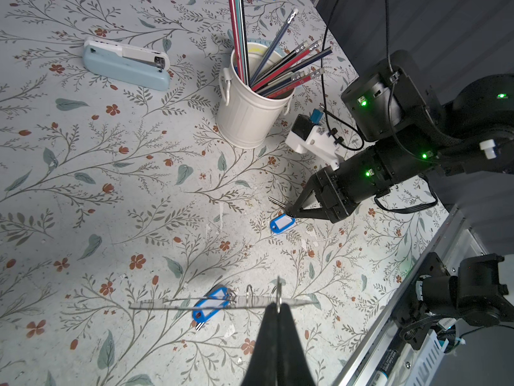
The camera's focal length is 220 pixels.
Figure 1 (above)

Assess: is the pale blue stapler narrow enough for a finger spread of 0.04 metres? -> nope
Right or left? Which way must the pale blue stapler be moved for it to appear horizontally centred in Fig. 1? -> right
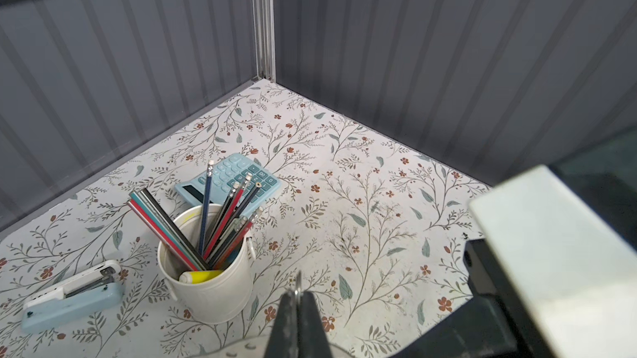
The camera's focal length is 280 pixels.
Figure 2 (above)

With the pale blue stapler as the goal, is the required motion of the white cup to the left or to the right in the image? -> left
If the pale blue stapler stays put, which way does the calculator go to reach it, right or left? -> left
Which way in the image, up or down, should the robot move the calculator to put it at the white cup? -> down
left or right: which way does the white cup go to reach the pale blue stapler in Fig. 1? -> left
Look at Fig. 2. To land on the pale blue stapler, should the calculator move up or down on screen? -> down
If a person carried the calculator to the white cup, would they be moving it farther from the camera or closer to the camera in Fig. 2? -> closer
